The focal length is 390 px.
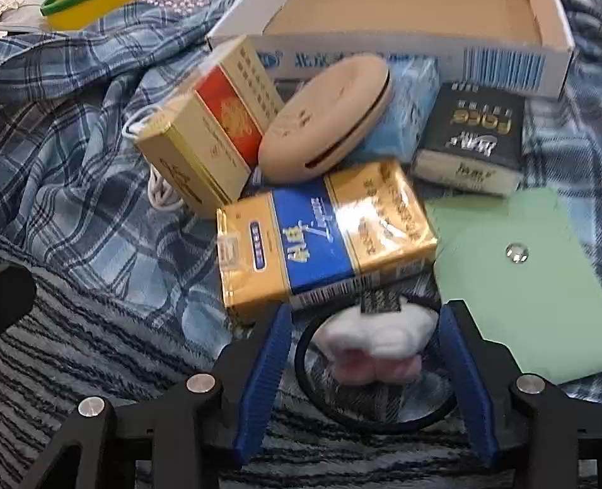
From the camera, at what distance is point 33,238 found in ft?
0.728

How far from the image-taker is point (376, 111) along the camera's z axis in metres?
0.152

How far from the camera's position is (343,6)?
0.291m

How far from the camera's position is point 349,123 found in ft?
0.496

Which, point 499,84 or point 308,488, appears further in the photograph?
point 499,84

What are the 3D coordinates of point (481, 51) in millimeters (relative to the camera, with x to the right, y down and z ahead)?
(99, -108, 181)

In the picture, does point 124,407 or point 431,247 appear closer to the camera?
point 124,407

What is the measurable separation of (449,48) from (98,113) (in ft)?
0.896

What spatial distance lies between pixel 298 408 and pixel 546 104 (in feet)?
0.704

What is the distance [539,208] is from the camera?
0.154m

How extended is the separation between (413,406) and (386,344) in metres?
0.035

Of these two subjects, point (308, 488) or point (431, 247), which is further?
point (431, 247)

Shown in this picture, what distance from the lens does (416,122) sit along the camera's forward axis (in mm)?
173

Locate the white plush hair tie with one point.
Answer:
(372,341)

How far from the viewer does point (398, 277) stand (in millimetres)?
152

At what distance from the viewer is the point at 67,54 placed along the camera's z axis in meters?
0.264

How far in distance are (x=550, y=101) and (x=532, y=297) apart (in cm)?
13.8

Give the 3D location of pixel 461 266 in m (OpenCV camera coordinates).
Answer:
(0.064, 0.010, 0.147)
